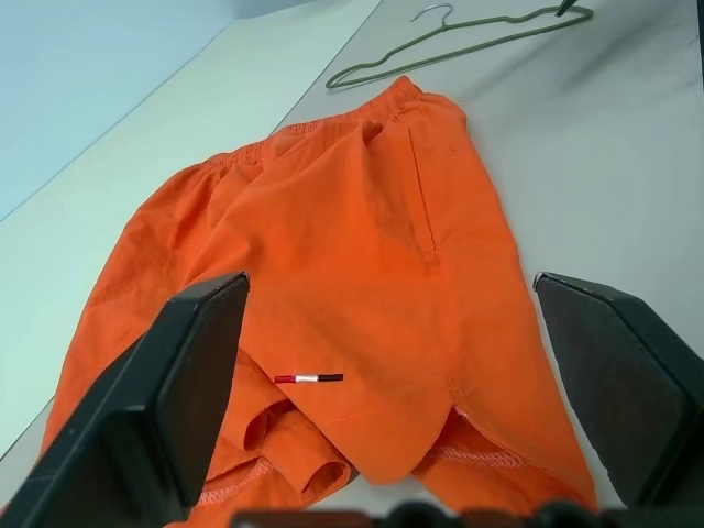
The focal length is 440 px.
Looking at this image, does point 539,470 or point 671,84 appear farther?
point 671,84

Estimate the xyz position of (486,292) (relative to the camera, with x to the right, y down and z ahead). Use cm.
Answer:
(7.0, 1.4, 22.3)

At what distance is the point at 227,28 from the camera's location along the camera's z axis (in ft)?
2.72

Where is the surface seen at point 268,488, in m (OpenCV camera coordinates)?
(-0.037, 0.102, 0.194)

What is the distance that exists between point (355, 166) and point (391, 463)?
0.20m

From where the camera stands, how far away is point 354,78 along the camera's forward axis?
1.565 ft

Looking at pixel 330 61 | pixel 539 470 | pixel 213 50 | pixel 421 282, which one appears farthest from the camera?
pixel 213 50

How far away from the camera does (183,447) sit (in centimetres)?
6.7

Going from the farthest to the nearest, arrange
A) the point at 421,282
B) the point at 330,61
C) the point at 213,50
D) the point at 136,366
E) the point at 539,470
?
the point at 213,50 > the point at 330,61 > the point at 421,282 > the point at 539,470 > the point at 136,366

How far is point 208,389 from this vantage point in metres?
0.08

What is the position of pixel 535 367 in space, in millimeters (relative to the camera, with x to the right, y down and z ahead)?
(80, 45, 188)

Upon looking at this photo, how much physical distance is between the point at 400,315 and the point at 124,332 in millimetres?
184

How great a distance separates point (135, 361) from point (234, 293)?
2.9cm

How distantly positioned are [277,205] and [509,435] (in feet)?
0.65

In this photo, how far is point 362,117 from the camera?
0.38m

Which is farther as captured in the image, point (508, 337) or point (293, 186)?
point (293, 186)

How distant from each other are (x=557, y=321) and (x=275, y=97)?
49.7cm

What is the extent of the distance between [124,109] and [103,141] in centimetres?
6.6

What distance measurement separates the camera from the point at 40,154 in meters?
0.59

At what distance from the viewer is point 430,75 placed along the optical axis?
41.5 cm

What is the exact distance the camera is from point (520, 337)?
0.655 ft

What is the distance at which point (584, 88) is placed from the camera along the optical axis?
31.7cm

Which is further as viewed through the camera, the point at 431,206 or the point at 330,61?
the point at 330,61
